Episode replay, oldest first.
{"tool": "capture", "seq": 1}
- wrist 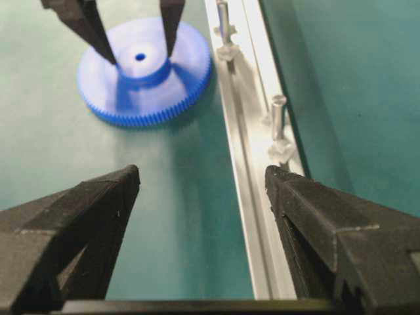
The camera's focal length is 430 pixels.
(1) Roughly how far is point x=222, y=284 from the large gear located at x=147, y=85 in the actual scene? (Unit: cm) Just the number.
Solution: 22.1
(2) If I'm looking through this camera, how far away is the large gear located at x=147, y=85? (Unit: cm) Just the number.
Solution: 45.0
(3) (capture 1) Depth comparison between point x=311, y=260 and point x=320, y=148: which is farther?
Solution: point x=320, y=148
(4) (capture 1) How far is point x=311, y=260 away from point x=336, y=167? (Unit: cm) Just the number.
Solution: 28.7
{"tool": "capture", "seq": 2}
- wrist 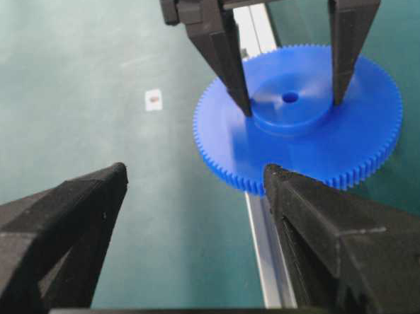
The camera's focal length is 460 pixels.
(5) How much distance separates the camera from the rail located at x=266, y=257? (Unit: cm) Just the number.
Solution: 35.7
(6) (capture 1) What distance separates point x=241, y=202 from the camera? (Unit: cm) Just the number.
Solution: 37.5
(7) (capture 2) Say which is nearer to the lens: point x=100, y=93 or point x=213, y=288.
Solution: point x=213, y=288
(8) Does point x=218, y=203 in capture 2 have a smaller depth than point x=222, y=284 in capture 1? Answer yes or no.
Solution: no
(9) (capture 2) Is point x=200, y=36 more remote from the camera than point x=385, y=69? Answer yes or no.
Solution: no
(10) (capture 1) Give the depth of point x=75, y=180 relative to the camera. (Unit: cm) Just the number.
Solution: 42.4
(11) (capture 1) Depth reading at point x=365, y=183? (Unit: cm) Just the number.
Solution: 38.3
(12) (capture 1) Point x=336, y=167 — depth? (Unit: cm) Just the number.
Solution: 39.5
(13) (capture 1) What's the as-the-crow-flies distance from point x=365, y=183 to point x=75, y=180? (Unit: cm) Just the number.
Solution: 27.6
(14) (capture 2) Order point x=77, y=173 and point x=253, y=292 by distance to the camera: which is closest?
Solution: point x=253, y=292
